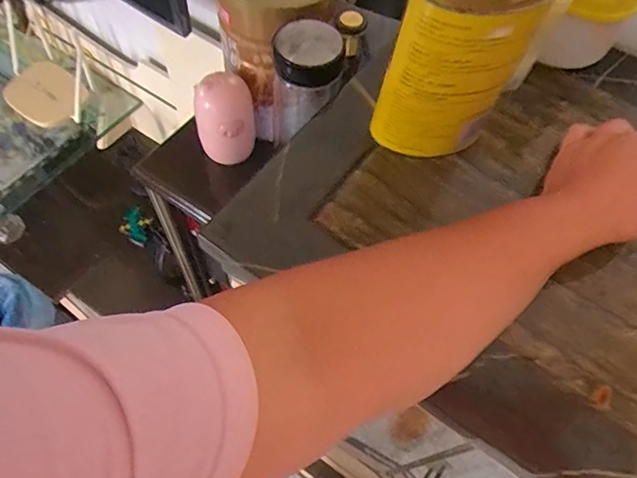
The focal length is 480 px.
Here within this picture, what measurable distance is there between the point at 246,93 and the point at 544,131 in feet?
1.003

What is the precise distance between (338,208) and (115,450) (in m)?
0.242

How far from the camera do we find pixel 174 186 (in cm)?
58.9

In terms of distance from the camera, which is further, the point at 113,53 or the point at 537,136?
the point at 113,53

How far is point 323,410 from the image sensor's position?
0.265 meters

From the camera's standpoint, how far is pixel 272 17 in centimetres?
48.3

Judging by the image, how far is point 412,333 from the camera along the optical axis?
0.279 meters

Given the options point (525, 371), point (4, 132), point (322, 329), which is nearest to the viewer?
point (322, 329)

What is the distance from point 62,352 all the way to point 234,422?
3.05 inches

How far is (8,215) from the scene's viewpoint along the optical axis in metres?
1.073

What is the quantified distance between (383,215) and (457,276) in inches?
4.38

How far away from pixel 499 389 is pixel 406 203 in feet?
0.512

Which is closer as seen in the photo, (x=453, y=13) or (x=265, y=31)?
(x=453, y=13)

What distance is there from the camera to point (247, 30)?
485mm

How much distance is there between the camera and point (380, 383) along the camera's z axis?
0.909 feet

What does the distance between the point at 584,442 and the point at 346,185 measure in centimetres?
24.6

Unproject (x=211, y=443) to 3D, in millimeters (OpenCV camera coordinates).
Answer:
(-46, 88, 207)

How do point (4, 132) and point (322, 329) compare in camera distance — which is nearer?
point (322, 329)

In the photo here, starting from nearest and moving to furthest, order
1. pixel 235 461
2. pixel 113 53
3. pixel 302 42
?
pixel 235 461
pixel 302 42
pixel 113 53

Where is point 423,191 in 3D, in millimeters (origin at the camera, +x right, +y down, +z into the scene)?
(88, -40, 403)

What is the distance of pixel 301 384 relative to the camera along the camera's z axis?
10.07 inches

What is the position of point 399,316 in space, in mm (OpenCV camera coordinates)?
(46, 44, 275)

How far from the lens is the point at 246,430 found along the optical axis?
221mm
